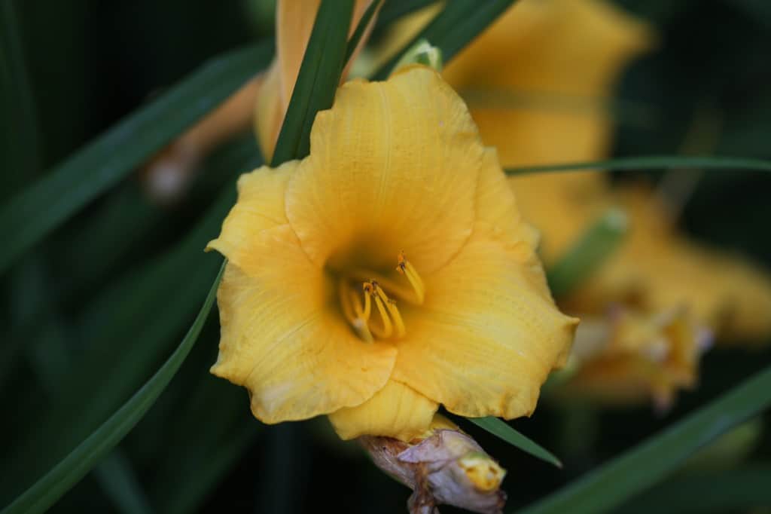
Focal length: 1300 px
distance from camera to the dried bud sheath at pixel <442, 470>?
[1] 18.0 inches
[2] 35.1 inches
[3] 9.2 inches

3

From the green leaf blade at pixel <515, 439>, how far is the dried bud sheath at pixel <442, 470>?
[1] 0.7 inches
[2] 1.4 inches

1

